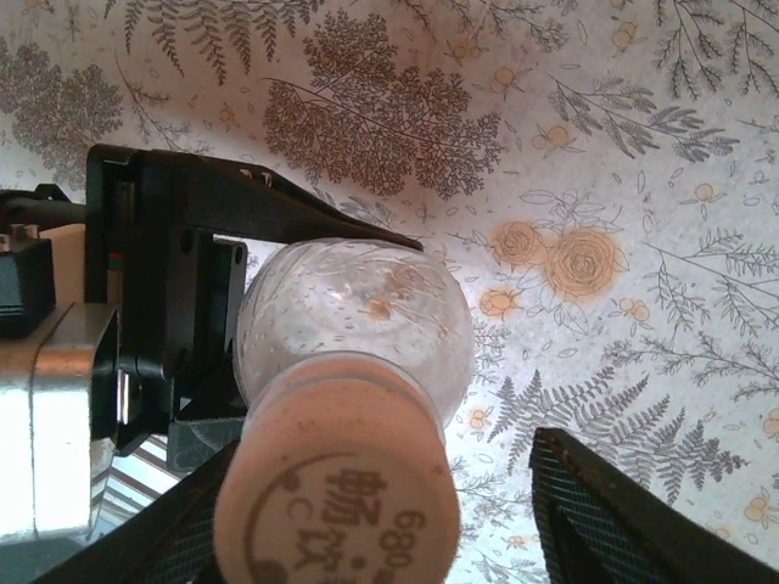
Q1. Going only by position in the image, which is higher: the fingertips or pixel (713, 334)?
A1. Pixel (713, 334).

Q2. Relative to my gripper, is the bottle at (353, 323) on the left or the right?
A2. Left.

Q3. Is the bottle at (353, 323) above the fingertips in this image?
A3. Yes.

